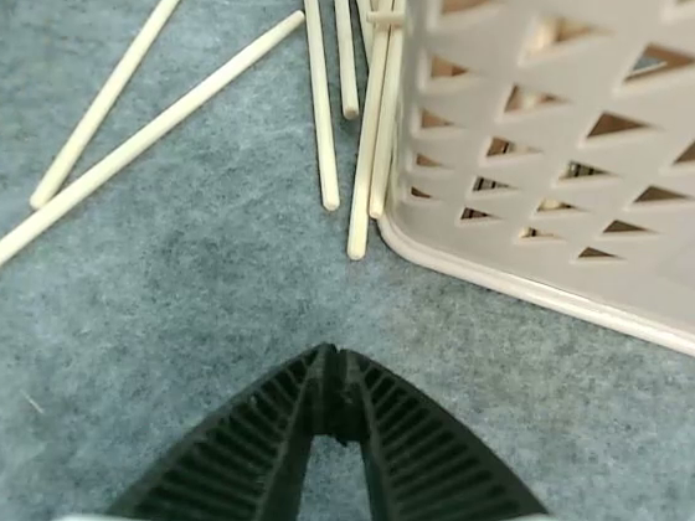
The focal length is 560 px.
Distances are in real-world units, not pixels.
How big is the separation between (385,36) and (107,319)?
137 millimetres

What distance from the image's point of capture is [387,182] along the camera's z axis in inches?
7.21

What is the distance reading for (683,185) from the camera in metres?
0.104

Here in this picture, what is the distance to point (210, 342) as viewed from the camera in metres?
0.164

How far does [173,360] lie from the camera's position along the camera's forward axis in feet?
0.532

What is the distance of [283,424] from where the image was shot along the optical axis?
0.103 metres

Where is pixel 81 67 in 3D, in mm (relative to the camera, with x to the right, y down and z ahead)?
(-98, -71, 212)

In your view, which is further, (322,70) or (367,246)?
(322,70)

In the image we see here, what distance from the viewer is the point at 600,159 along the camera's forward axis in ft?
0.350

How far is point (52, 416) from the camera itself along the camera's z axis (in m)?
0.156

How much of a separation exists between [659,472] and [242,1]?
0.221 meters

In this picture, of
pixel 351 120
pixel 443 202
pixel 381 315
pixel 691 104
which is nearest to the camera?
pixel 691 104

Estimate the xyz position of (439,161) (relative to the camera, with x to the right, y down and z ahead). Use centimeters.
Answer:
(2.2, -2.3, 13.0)

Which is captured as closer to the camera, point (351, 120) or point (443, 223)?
point (443, 223)

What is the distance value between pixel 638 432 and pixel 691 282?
4.6cm

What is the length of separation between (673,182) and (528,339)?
7.1cm

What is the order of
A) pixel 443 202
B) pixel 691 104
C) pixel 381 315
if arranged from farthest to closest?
pixel 381 315
pixel 443 202
pixel 691 104

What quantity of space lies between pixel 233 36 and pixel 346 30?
0.044 metres

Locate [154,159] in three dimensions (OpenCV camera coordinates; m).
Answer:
(-0.065, -0.034, 0.193)

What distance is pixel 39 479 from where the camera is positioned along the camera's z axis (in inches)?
5.84

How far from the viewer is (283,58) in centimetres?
21.4

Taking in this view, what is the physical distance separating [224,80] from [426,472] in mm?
165

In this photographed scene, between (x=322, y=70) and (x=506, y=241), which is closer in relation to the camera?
(x=506, y=241)
